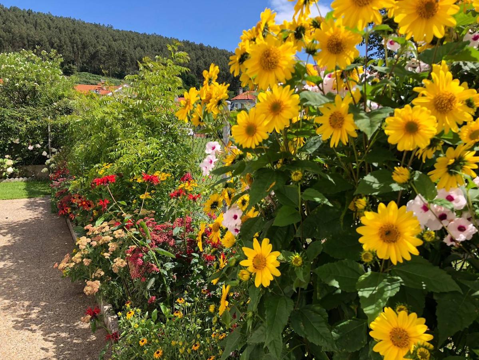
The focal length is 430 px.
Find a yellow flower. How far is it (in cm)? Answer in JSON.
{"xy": [390, 232], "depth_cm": 59.8}
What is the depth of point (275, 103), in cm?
66.0
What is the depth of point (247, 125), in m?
0.70
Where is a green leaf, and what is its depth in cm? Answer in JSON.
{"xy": [425, 276], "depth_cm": 61.5}
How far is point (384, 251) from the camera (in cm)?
60.1
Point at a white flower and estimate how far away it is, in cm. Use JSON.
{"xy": [453, 197], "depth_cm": 63.2}
